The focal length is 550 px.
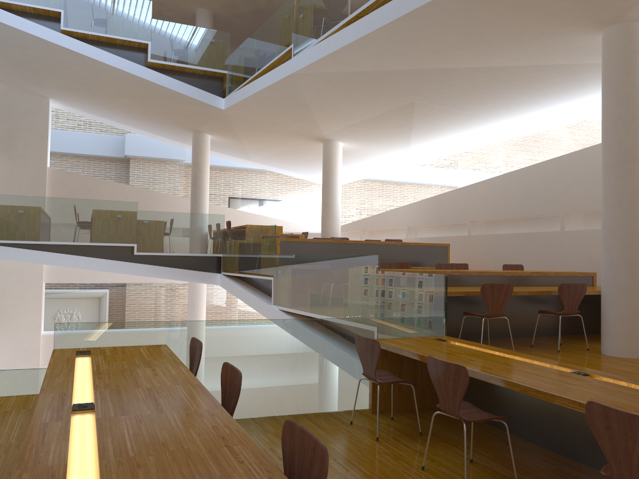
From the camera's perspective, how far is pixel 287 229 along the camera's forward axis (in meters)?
16.0

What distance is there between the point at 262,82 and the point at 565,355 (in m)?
6.10

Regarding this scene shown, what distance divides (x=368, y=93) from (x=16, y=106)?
9.33 metres

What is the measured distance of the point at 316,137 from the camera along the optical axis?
469 inches

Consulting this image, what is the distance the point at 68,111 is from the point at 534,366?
13.6 meters

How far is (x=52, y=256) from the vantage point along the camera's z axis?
954 cm

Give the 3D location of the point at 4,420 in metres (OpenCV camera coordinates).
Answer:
(-1.82, 1.05, 3.20)

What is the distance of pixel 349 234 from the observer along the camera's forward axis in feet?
51.0

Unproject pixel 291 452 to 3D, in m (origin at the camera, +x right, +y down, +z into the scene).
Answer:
(-0.10, 0.73, 1.90)

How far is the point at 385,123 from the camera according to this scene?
10.1m

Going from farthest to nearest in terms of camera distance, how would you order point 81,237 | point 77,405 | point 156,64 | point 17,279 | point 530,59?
1. point 17,279
2. point 156,64
3. point 81,237
4. point 530,59
5. point 77,405

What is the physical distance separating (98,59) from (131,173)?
16.3 feet

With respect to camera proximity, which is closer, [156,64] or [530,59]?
[530,59]

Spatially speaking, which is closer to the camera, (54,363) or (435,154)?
(54,363)

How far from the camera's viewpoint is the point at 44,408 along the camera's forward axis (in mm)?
2360

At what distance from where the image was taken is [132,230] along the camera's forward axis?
1005 cm

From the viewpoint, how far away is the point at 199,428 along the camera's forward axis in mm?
2122

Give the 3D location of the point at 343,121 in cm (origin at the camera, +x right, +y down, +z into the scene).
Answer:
(45, -220, 1037)

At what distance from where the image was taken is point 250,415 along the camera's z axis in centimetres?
434

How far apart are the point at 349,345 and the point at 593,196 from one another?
5108 millimetres

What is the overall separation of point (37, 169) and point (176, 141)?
3.49 meters

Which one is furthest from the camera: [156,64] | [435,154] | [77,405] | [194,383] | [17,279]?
[17,279]
